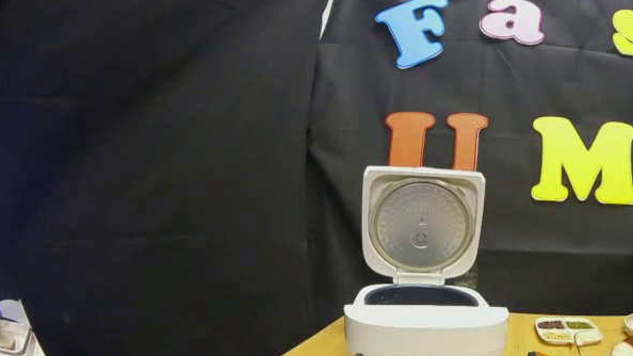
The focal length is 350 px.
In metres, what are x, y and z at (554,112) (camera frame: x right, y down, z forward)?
(0.668, -0.244, 0.801)

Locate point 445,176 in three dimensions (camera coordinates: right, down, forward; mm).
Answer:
(221, -5, 555)

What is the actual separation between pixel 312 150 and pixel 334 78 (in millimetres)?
288

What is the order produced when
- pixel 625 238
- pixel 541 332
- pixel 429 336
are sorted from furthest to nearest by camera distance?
pixel 625 238 → pixel 541 332 → pixel 429 336

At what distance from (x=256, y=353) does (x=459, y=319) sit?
758 mm

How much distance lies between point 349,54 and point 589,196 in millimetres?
948

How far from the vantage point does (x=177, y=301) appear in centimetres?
75.9

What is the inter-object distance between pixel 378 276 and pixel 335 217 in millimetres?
253

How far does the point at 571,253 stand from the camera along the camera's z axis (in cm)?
71.9

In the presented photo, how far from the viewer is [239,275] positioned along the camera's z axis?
0.897m

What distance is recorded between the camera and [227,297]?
85.9 cm

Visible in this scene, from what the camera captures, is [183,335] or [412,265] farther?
[183,335]

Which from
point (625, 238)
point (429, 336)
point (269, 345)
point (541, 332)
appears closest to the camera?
point (429, 336)

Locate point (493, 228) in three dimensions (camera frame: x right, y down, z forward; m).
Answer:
(0.489, 0.159, 0.842)

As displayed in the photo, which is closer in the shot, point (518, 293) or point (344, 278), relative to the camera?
point (518, 293)

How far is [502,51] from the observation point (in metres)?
0.907

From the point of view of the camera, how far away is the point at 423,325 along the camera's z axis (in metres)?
0.339

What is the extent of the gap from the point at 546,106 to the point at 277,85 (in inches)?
32.05

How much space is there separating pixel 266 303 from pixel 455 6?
124.8 centimetres

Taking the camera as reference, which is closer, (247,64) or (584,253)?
(584,253)

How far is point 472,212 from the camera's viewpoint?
0.560 m

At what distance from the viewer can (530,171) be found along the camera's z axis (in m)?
0.817

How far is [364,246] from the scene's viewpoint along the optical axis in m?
0.609
